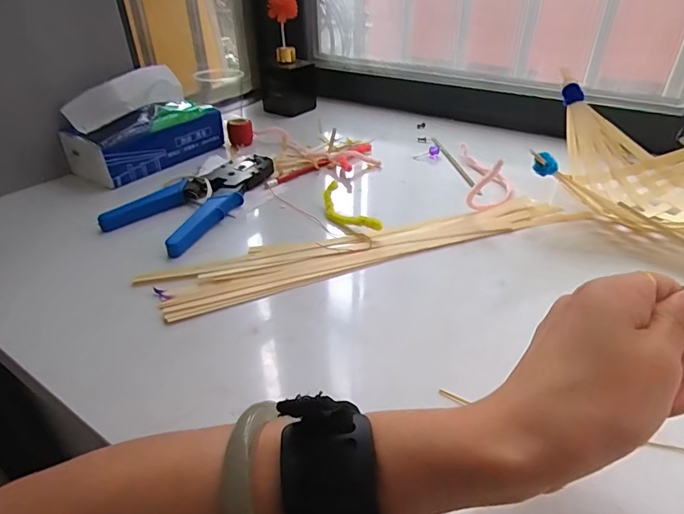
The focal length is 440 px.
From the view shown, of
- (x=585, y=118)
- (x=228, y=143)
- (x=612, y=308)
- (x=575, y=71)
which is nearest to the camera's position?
(x=612, y=308)

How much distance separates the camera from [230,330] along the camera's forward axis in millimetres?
1260

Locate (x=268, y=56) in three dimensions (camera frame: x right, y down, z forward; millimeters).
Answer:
(-137, -372, 821)

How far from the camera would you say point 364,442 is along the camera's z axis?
167mm

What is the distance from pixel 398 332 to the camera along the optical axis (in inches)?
50.64

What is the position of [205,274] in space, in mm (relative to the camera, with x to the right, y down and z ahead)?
(-113, 14, 366)

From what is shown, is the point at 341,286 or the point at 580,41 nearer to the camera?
the point at 580,41

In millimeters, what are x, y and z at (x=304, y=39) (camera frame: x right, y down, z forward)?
(-67, -393, 802)

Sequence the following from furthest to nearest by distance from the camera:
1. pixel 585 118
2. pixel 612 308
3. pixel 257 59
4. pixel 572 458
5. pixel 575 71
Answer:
1. pixel 257 59
2. pixel 575 71
3. pixel 585 118
4. pixel 612 308
5. pixel 572 458

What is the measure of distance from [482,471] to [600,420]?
0.044m

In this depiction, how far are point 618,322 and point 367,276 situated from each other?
42.09 inches

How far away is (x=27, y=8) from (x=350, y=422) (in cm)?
55.5

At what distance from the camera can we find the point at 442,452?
158mm

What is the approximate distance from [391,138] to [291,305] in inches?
28.54

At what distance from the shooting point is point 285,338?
1.369 m

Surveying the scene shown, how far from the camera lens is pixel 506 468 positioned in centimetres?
15.5

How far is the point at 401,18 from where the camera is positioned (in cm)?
82.9

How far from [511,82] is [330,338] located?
36.94 inches

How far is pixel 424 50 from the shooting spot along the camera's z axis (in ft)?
2.713

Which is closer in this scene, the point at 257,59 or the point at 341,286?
the point at 257,59

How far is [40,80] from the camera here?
23.39 inches

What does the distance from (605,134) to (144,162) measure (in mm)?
537

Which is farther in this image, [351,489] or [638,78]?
[638,78]
